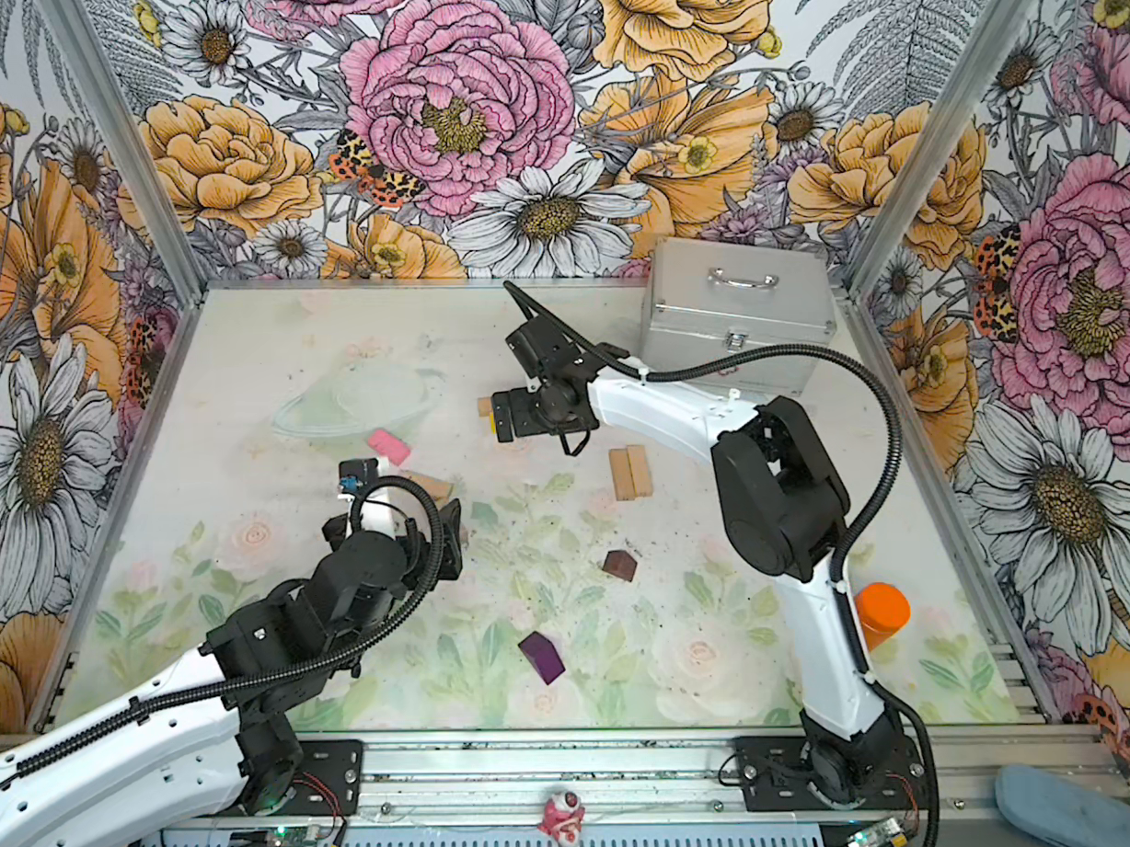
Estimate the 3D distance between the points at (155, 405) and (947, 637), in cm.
117.0
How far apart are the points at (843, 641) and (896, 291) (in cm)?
75.8
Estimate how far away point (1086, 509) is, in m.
0.804
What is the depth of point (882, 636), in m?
0.777
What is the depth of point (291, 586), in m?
0.604
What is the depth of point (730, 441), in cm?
57.8
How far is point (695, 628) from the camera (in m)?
0.861
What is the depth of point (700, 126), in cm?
104.1
